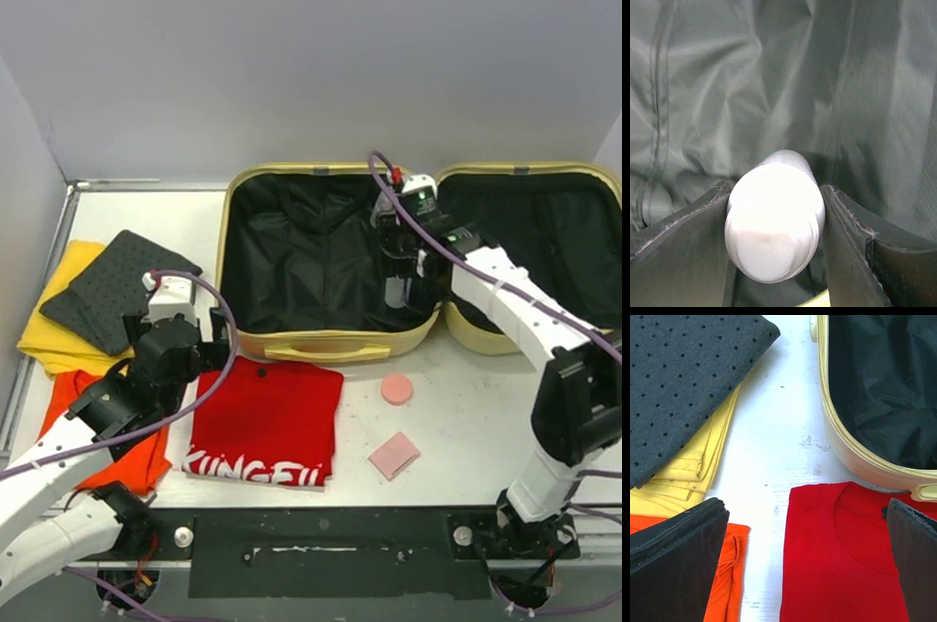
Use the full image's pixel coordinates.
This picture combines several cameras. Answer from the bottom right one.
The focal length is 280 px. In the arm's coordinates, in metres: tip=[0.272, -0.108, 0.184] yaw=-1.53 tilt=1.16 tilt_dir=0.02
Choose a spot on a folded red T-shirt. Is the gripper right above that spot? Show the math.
Folded red T-shirt: pixel (844, 526)
Spot straight below the gripper: (802, 526)
Gap right in the picture ≈ 0.046 m
Gap up in the picture ≈ 0.002 m
Picture right, in the arm's axes = (cos(yaw), sin(yaw)) = (cos(-1.53), sin(-1.53)) = (0.041, -0.999)
Picture up, in the arm's axes = (-sin(yaw), cos(yaw)) = (0.999, 0.041)
Move = gap right × picture right + gap up × picture up = 0.046 × (0.041, -0.999) + 0.002 × (0.999, 0.041) = (0.004, -0.046) m
Goal = tip + move = (0.272, -0.108) + (0.004, -0.046) = (0.276, -0.154) m
Length of the move = √(0.004² + (-0.046)²) = 0.046 m
Lined up (within 0.02 m)? 0.046 ≥ 0.02, so no
